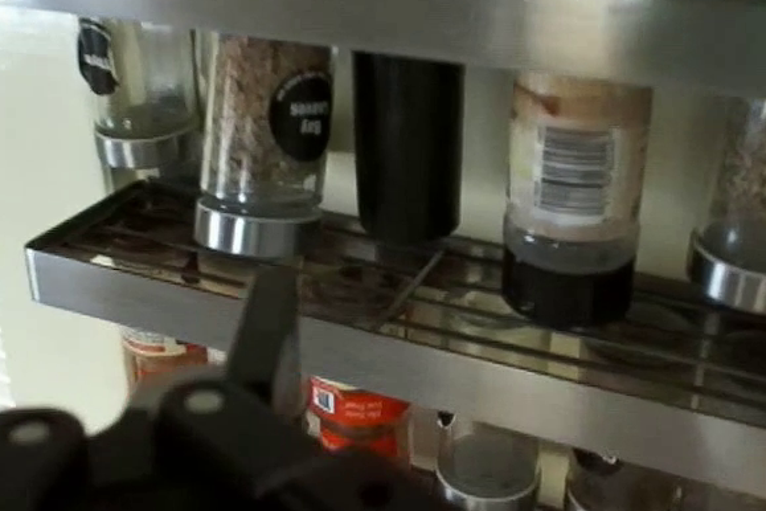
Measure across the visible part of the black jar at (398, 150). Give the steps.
Real size ≈ 3.8 cm
Opposite edges: (355, 150), (462, 150)
Size in the image = 462 − 355 = 107 px
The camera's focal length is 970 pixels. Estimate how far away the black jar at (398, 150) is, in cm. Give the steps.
Depth = focal length × real size ÷ size in the image = 970 × 3.8 ÷ 107 = 34.4 cm
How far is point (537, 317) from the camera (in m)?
0.316
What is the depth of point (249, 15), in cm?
30.6
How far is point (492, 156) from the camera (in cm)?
38.3
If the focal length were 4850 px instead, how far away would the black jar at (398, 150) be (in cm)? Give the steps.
Depth = focal length × real size ÷ size in the image = 4850 × 3.8 ÷ 107 = 172.2 cm
